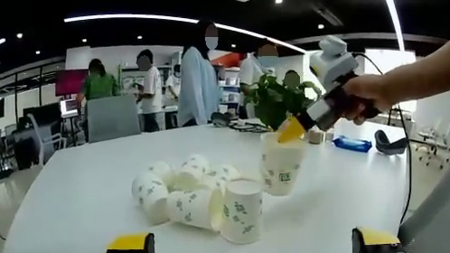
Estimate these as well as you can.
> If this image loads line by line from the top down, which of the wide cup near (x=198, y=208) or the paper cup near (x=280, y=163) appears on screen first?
the paper cup
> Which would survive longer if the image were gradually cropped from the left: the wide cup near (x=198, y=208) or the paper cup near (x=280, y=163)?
the paper cup
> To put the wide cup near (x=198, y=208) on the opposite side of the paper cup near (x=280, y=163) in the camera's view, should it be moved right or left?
right
